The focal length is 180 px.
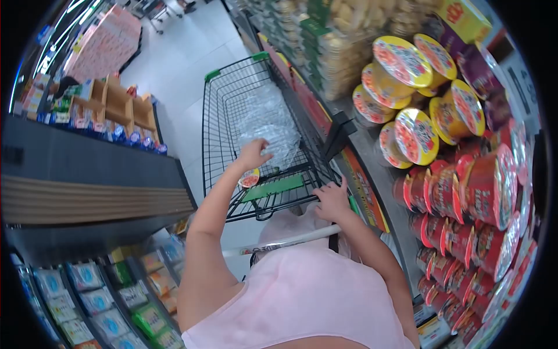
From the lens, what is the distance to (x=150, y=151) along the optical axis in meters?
1.367

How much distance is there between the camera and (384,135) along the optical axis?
0.410 m

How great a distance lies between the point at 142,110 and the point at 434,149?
8.410ft

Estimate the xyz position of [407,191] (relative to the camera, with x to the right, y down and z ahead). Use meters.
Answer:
(0.358, 0.045, 0.386)

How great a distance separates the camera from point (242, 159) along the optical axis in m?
0.468

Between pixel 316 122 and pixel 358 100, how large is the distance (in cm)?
46.8

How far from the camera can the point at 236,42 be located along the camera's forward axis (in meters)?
1.671

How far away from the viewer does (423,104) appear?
380 mm

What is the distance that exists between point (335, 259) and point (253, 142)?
0.370 meters

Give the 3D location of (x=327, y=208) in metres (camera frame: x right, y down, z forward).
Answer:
(0.143, 0.092, 0.462)

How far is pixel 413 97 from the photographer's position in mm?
369

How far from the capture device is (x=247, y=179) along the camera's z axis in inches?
37.24

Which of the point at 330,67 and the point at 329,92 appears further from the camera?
the point at 329,92

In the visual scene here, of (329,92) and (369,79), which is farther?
(329,92)

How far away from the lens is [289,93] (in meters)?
0.958

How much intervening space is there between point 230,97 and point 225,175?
773 mm

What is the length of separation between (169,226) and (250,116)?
1257 millimetres

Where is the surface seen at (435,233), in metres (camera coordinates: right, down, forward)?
(0.426, 0.156, 0.308)

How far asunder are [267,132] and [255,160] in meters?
0.576

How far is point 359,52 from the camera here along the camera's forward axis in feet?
1.071
